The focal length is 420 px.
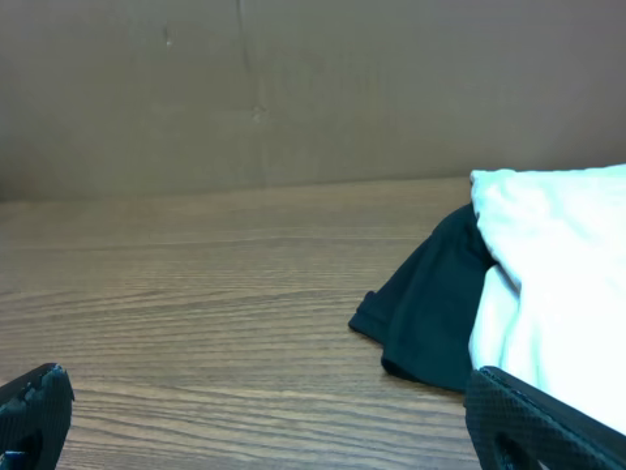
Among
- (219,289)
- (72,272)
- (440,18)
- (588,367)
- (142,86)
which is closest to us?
(588,367)

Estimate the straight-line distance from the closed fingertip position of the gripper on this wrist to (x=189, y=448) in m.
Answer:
0.221

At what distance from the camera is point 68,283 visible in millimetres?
450

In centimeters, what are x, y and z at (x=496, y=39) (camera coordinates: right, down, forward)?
(21.4, -23.0, 51.9)

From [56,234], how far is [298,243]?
13.80 inches

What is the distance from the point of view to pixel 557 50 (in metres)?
0.524

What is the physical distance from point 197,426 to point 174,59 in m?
0.455

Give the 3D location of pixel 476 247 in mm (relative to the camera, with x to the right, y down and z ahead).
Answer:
(151, 12, 414)

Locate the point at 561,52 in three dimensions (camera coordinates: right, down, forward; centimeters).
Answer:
(28.9, -21.4, 52.6)

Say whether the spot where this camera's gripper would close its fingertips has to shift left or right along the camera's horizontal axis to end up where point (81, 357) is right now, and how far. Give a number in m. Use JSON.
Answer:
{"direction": "left", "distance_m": 0.192}

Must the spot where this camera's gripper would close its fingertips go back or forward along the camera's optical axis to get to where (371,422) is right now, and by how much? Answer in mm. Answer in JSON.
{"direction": "forward", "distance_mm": 192}

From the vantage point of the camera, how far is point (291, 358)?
0.339 meters

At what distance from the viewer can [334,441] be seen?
0.275 meters

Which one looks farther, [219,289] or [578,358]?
[219,289]

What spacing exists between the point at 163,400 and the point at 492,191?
0.374 meters

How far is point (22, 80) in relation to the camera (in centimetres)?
56.1

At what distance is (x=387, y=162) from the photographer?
610 mm

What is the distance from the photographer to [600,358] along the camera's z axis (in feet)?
0.813

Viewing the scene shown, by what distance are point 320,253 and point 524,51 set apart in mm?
344

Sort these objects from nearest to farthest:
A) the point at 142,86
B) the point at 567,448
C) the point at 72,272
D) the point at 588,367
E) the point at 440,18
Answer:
the point at 567,448, the point at 588,367, the point at 72,272, the point at 440,18, the point at 142,86

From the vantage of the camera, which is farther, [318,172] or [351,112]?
[318,172]

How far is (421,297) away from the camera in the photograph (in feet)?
1.207

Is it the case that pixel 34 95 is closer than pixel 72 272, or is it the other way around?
pixel 72 272

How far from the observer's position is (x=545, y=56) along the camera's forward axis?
0.529 m

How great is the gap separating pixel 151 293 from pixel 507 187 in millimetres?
386

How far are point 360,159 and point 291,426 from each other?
0.407m

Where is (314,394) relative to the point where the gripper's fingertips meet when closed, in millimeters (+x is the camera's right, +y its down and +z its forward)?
(11, 81, 213)
